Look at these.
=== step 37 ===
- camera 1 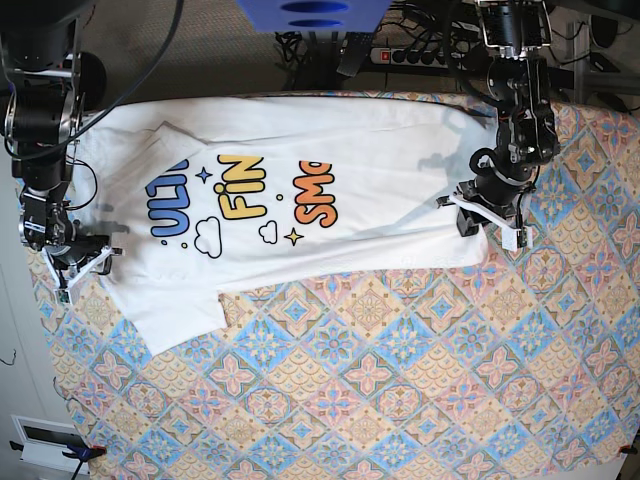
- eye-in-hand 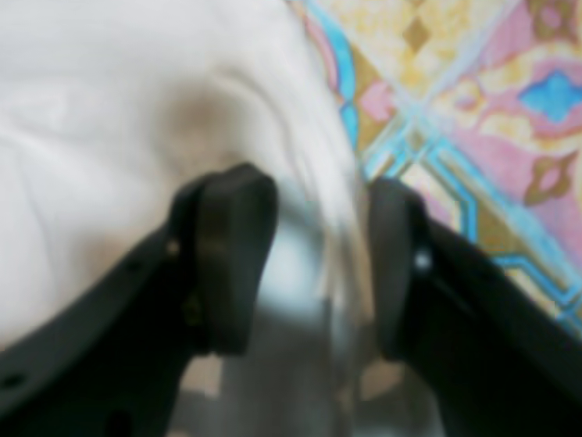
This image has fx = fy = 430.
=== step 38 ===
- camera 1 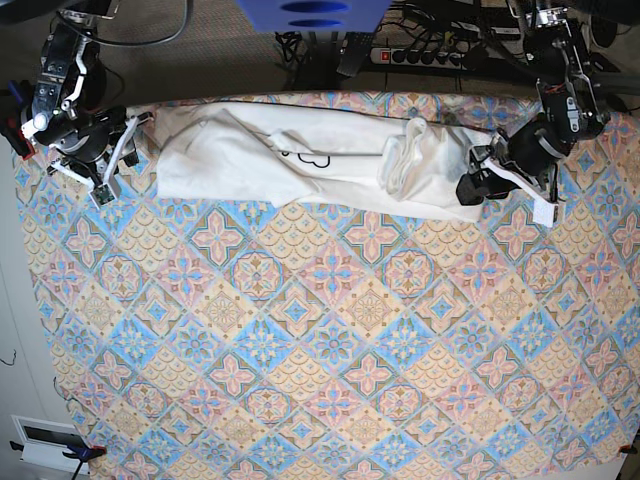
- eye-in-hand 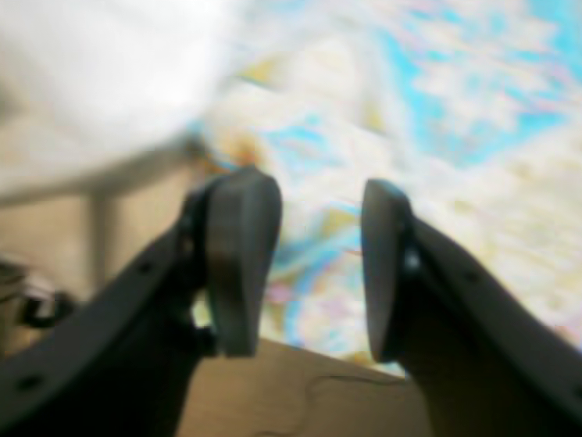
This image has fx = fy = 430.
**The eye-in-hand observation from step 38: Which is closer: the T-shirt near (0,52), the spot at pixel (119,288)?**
the spot at pixel (119,288)

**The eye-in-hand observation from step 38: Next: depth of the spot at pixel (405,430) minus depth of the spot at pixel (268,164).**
5.0 centimetres

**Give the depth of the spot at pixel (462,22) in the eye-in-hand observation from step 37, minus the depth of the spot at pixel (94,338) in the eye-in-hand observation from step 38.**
6.3 centimetres

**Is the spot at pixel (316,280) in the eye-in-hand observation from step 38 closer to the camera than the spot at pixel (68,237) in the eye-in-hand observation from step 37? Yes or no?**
no

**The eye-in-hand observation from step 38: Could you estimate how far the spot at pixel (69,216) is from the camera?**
18.8 centimetres

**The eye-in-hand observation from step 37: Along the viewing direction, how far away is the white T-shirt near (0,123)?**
12.6 centimetres

